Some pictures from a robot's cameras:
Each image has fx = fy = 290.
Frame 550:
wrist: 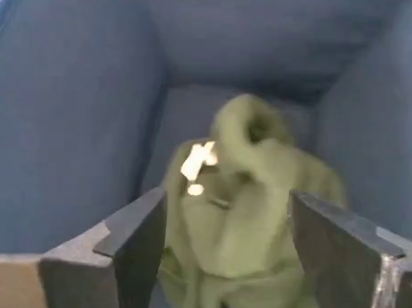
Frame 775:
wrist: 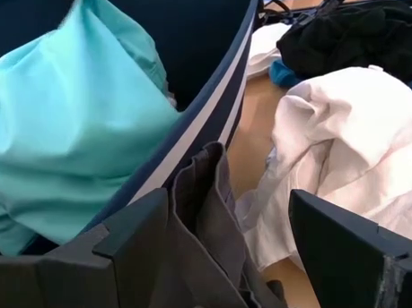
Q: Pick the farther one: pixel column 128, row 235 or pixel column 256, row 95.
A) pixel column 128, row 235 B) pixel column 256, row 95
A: B)
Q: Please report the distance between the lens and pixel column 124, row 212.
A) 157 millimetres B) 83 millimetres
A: B)
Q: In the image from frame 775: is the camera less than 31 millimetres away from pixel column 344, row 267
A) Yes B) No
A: B)
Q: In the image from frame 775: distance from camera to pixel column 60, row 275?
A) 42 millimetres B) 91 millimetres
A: A)
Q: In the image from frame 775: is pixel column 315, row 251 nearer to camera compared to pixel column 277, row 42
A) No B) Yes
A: B)
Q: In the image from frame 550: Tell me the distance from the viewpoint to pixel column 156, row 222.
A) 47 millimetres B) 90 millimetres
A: B)
